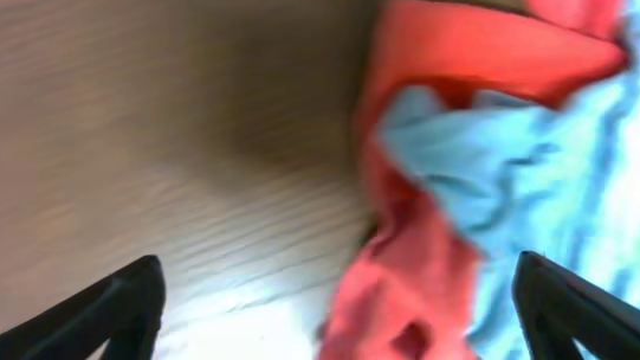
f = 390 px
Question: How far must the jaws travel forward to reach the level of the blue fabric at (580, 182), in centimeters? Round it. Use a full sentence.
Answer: The remaining forward travel before the fingers are even with the blue fabric at (580, 182) is 9 cm.

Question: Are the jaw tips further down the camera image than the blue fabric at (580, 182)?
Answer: Yes.

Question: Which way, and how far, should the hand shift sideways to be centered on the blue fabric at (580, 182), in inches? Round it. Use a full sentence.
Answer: The horizontal offset in the image from the tool tip to the blue fabric at (580, 182) is 5 in right.

